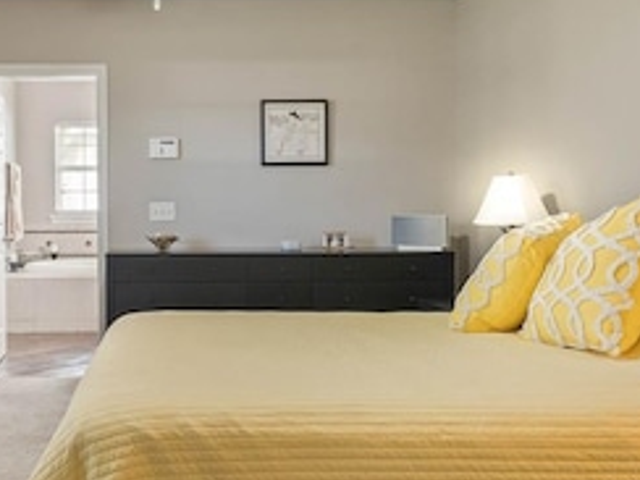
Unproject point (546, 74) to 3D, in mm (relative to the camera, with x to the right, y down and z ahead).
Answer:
(1073, -815, 4104)

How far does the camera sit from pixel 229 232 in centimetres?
503

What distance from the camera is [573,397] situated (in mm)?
1902

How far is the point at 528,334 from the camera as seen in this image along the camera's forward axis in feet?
8.85

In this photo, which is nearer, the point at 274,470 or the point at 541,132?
the point at 274,470

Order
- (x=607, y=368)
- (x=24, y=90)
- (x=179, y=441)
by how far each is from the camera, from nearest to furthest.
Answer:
(x=179, y=441) → (x=607, y=368) → (x=24, y=90)

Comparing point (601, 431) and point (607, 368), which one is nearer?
point (601, 431)

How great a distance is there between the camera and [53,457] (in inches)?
63.4

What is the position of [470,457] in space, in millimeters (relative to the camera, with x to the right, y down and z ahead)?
(296, 448, 1730)

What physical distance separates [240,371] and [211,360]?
6.5 inches

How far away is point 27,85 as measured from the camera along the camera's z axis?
7654 millimetres

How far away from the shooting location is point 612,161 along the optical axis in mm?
3600

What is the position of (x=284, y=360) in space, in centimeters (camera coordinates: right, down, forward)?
(-11, 35, 230)

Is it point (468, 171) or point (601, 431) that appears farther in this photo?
point (468, 171)

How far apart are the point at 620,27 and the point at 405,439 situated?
2.45m

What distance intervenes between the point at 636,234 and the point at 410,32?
3001 millimetres

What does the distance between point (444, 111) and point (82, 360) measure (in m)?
2.97

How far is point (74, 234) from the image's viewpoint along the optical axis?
775 cm

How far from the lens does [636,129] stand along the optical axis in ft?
11.3

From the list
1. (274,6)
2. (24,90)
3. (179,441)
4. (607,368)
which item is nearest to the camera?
(179,441)

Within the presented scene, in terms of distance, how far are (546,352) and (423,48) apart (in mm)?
3159

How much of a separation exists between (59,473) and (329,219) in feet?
12.0

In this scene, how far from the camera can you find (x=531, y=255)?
9.42 ft
